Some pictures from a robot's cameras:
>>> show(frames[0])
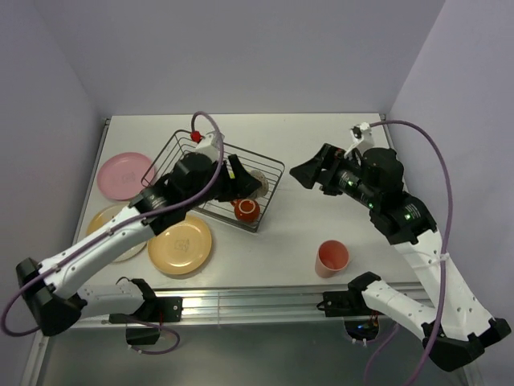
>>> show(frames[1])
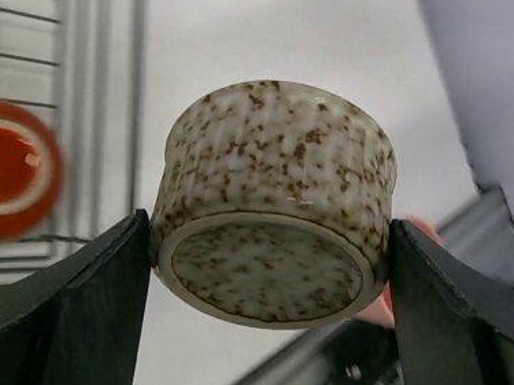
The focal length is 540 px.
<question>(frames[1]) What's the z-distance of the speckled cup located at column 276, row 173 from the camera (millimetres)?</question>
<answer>Depth: 120 mm.</answer>
